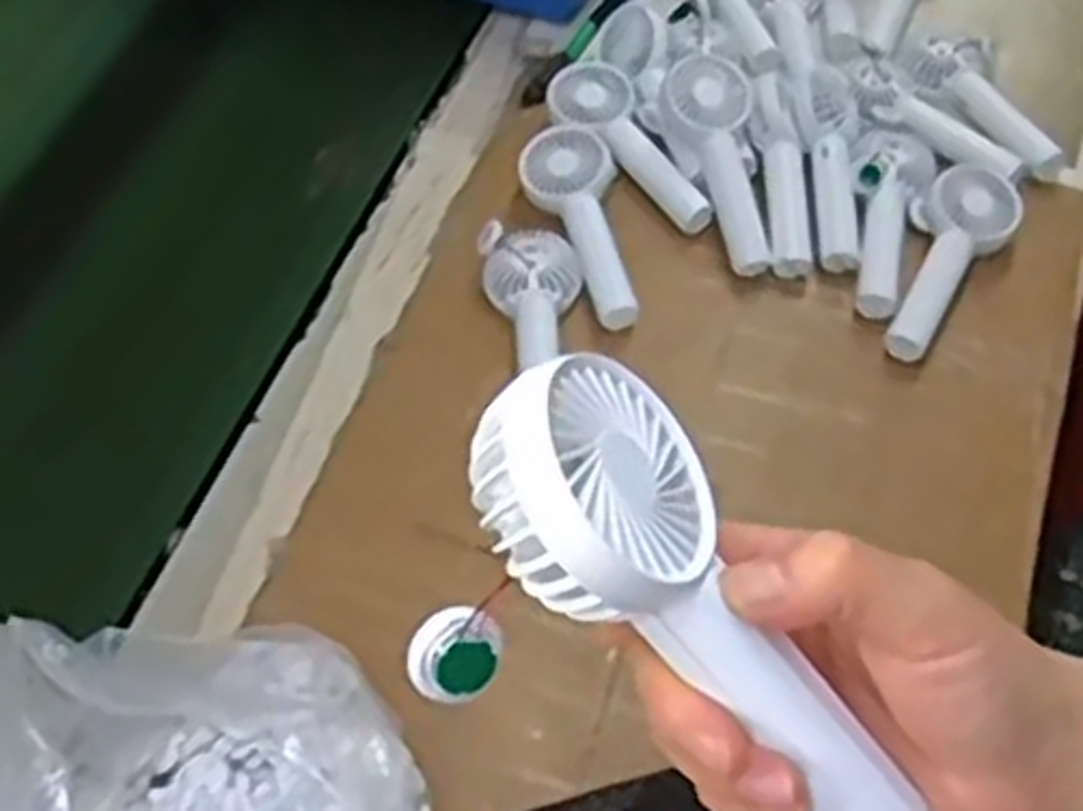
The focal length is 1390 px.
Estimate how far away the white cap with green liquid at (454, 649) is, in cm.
31.8
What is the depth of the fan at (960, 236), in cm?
85.4
